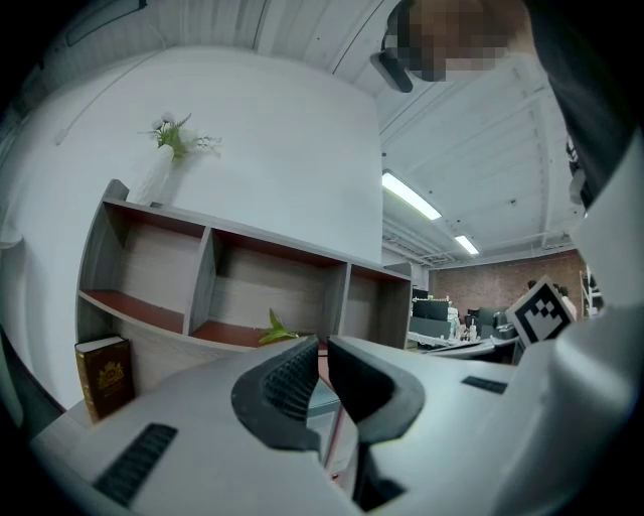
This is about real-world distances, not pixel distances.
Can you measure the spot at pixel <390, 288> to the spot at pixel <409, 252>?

~166.6 in.

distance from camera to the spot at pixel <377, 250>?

~23.1 in.

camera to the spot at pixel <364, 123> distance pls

~28.4 in.

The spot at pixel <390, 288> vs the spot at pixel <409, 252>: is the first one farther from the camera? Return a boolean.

False

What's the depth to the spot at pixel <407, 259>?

~168.9 in.

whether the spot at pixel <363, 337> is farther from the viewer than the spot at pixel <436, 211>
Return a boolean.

False

